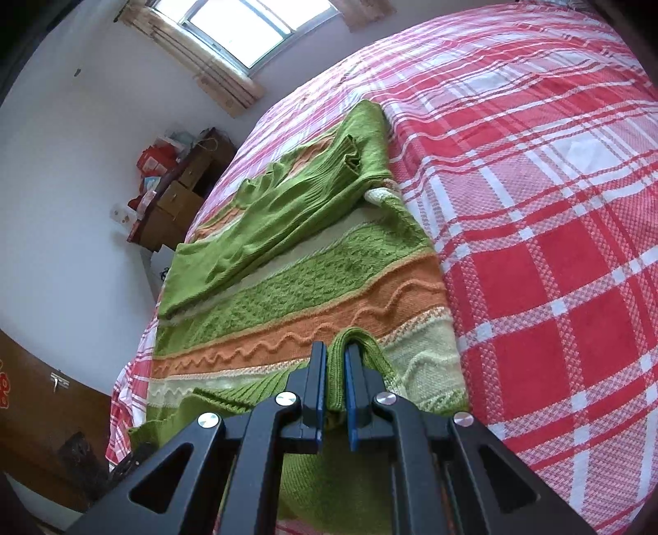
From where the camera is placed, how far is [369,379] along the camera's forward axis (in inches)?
3.52

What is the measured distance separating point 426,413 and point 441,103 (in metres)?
0.278

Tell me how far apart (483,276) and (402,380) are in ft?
0.197

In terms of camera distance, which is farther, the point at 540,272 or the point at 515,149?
the point at 515,149

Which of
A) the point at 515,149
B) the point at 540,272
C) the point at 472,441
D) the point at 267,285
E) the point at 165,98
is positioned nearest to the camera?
the point at 472,441

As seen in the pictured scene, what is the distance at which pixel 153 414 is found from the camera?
0.255 m

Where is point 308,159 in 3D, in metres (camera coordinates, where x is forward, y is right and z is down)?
(0.312, -0.031, -0.167)

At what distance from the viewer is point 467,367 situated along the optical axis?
9.0 centimetres

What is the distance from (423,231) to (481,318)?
0.060 metres

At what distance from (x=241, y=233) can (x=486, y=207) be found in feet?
0.880

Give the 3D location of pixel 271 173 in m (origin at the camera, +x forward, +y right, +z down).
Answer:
(0.359, -0.093, -0.171)

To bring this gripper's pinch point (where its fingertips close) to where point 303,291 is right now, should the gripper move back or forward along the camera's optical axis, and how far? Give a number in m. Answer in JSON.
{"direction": "forward", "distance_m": 0.048}

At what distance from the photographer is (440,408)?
0.085m

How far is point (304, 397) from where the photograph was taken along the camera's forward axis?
3.11 inches

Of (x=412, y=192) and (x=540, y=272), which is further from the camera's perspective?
(x=412, y=192)

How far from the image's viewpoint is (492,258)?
0.103 m

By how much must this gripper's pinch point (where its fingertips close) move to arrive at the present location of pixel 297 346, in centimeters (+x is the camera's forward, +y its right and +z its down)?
(2.9, -2.3, 0.4)

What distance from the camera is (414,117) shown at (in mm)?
203

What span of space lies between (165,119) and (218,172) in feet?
3.089

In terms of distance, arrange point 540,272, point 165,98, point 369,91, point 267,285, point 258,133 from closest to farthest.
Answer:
1. point 540,272
2. point 267,285
3. point 369,91
4. point 258,133
5. point 165,98

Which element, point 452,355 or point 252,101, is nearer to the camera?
point 452,355

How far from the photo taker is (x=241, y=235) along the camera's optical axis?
0.296 m

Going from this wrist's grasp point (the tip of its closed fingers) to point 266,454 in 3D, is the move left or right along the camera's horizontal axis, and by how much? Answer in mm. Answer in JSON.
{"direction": "left", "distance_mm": 17}

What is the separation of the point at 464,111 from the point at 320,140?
0.195 m

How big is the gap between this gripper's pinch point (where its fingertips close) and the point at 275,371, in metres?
0.050

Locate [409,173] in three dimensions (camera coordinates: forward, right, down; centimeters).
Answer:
(17.5, 5.9, -8.4)

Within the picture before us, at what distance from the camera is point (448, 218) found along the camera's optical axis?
12.9 cm
